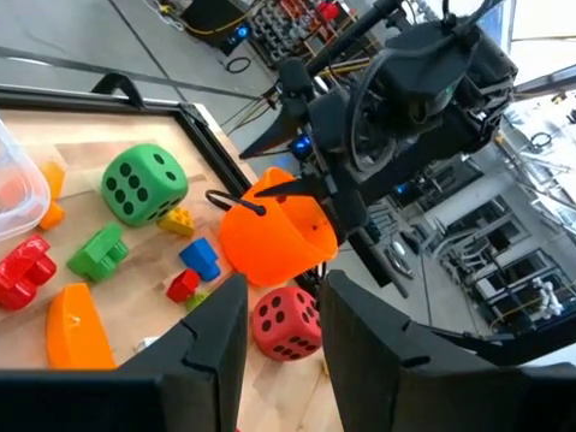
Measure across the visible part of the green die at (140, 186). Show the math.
Real size ≈ 10.4 cm
Edge pixels: (114, 213), (171, 156)
Size in the image = √((171 - 114)² + (213 - 156)²) = 81 px
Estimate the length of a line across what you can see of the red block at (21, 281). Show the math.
Real size ≈ 3.9 cm
Edge pixels: (2, 259), (34, 295)
Size in the image = √((34 - 2)² + (295 - 259)²) = 48 px
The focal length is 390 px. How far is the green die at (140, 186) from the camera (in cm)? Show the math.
Distance from the camera = focal length × real size / size in the image = 390 × 10.4 / 81 = 50.1 cm
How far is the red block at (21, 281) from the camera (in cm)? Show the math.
Distance from the camera = focal length × real size / size in the image = 390 × 3.9 / 48 = 31.7 cm
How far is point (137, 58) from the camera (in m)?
3.230
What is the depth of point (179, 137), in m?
0.761
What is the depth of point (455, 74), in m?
0.306
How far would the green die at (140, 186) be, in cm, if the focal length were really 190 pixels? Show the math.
Distance from the camera = focal length × real size / size in the image = 190 × 10.4 / 81 = 24.4 cm
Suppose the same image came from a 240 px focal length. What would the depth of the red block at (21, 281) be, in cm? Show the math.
Distance from the camera = focal length × real size / size in the image = 240 × 3.9 / 48 = 19.5 cm
